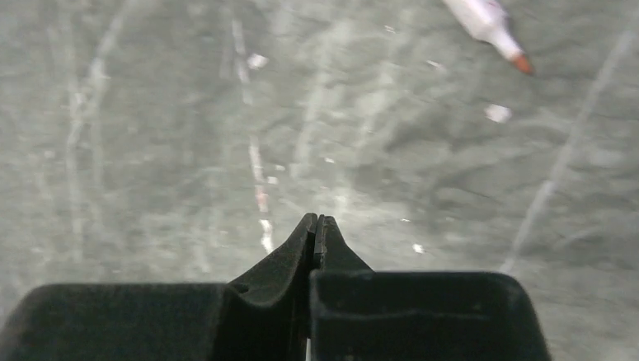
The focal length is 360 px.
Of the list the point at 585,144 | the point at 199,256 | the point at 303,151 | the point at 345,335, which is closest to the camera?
the point at 345,335

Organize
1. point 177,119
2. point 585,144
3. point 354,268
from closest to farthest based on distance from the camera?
point 354,268
point 585,144
point 177,119

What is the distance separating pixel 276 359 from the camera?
0.190 ft

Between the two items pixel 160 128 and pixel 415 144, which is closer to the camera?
pixel 415 144

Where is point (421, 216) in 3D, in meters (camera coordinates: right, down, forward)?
(0.046, 0.016, 0.159)

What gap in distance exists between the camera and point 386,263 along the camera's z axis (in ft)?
0.570

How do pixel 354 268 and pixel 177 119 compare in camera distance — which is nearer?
pixel 354 268

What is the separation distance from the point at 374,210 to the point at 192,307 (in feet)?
0.464

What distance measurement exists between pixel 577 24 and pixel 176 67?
0.186 meters

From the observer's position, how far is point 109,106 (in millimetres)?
233

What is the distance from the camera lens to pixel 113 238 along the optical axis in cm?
27.1

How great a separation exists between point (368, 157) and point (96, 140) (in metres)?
0.195

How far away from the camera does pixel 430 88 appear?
0.144 m

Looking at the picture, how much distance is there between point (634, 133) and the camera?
0.117 metres

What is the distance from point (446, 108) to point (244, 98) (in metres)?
0.100

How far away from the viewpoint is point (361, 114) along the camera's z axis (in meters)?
0.159

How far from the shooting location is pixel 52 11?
0.233 meters

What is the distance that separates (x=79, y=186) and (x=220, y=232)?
13.3cm

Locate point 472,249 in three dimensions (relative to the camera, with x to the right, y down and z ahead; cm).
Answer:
(6.7, 3.0, 15.3)

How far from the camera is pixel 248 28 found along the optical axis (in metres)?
0.173

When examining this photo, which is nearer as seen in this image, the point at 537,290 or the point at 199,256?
the point at 537,290

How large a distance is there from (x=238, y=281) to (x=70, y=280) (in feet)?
1.023

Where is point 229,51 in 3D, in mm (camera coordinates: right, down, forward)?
(-45, -65, 182)
